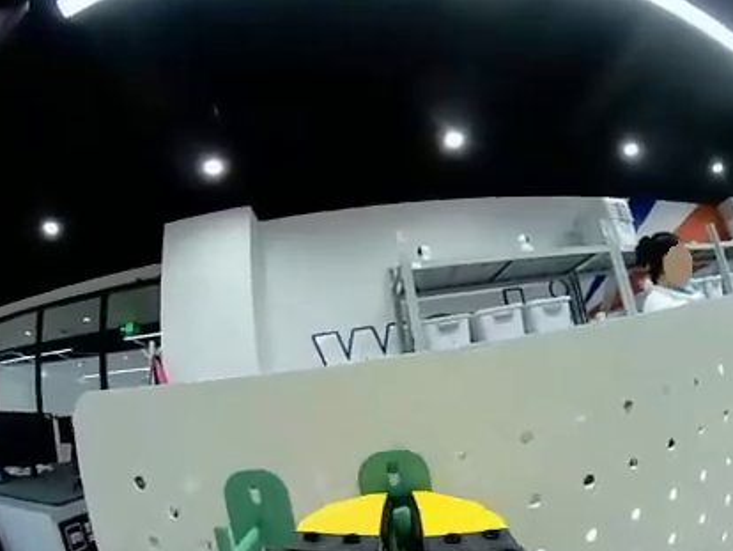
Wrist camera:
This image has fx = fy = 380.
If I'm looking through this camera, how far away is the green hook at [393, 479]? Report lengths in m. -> 0.113 m.
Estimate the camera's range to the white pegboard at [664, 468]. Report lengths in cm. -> 11.2 cm.
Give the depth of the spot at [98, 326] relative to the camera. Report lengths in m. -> 3.070 m.
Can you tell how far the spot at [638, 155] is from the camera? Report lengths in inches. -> 113.1 in.
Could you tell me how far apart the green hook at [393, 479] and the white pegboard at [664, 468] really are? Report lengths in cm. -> 12.7 cm.
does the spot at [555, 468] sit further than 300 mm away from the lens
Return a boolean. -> False
